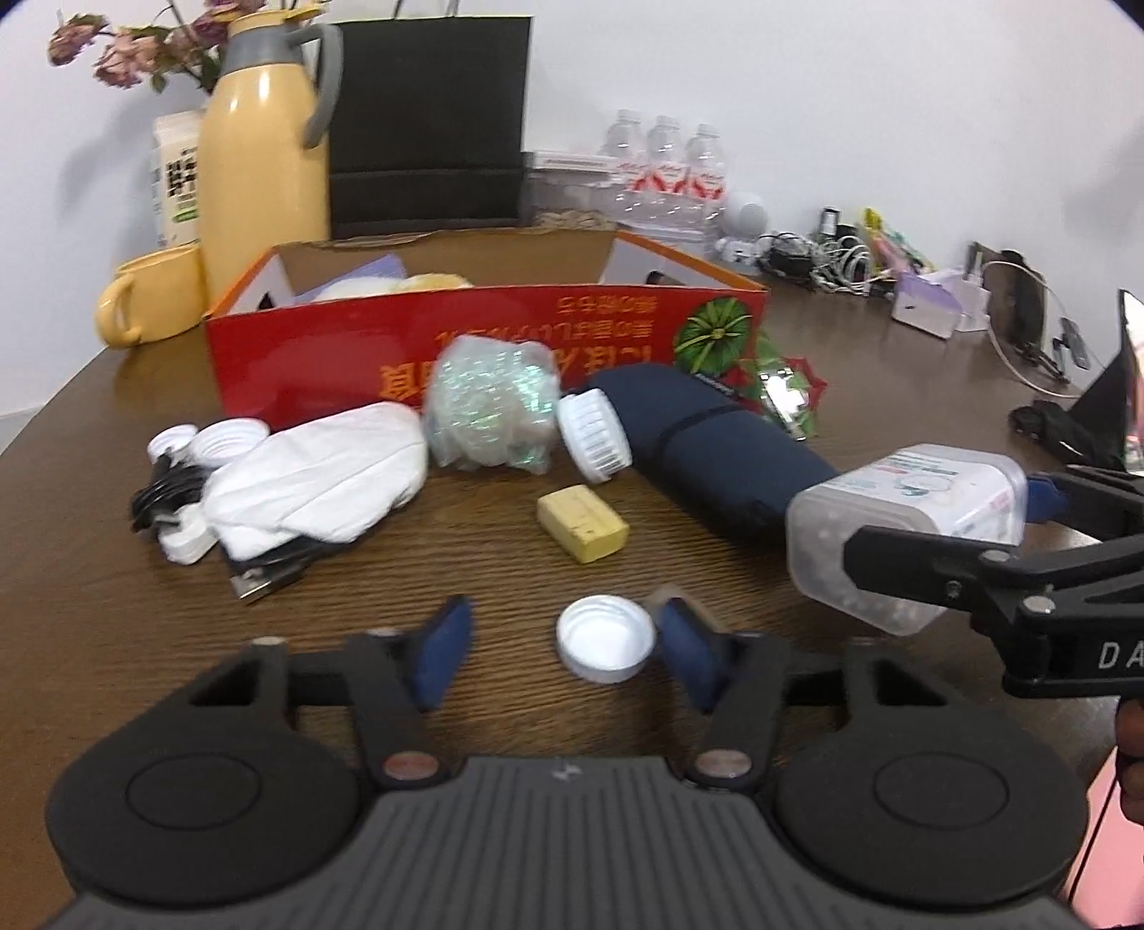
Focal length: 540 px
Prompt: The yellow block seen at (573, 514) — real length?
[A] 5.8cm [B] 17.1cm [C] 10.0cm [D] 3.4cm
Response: [D] 3.4cm

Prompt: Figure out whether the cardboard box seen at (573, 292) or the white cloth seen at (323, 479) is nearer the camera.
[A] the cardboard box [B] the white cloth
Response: [B] the white cloth

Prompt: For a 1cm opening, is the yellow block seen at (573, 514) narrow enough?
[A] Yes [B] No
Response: [B] No

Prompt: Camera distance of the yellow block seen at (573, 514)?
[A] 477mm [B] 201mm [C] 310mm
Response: [B] 201mm

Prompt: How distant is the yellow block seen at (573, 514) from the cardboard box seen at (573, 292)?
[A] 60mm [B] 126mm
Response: [B] 126mm

